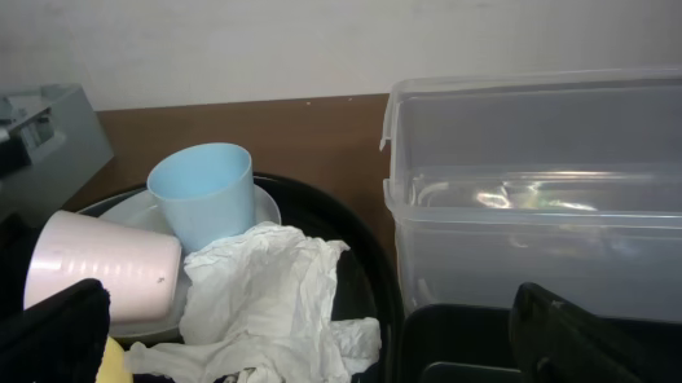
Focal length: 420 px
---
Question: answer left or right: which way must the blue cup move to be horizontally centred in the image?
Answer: right

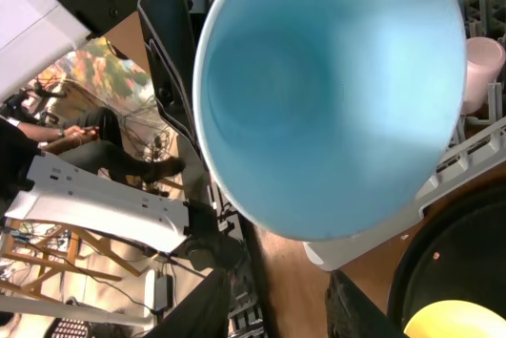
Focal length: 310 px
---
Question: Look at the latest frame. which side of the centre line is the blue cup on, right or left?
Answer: right

